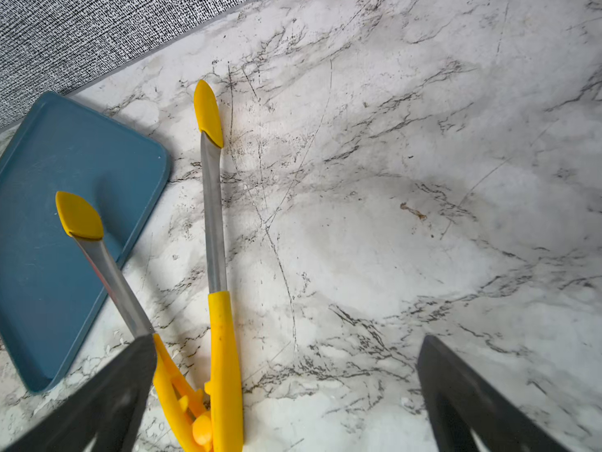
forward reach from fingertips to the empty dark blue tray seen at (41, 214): 262 mm
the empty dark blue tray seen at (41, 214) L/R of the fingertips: left
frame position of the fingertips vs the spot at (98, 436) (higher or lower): higher
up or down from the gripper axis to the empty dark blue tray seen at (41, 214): down
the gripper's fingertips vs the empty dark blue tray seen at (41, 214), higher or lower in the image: lower
